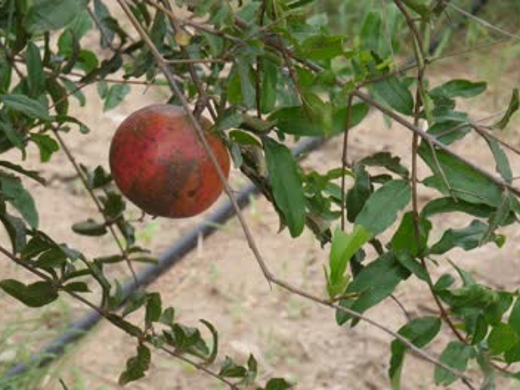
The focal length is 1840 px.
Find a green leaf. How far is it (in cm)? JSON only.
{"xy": [285, 185], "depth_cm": 113.9}
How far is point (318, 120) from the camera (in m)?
1.132
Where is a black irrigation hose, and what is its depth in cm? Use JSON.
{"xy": [154, 269], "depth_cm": 207.1}
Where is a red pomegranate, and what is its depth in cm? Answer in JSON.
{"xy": [166, 163], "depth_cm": 115.6}
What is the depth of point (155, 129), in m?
1.164
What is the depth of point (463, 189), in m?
1.128
